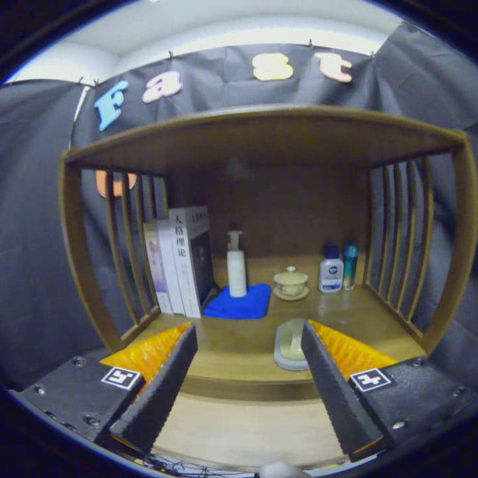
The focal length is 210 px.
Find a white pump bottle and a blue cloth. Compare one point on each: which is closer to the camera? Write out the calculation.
White pump bottle: at (236, 261), depth ≈ 51.4 cm
Blue cloth: at (226, 307), depth ≈ 44.6 cm
Comparison: 44.6 < 51.4
Closer to the camera: blue cloth
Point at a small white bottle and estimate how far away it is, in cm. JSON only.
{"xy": [330, 283], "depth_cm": 51.8}
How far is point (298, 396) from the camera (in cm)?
22.4
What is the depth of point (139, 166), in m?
0.344
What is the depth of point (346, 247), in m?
0.519
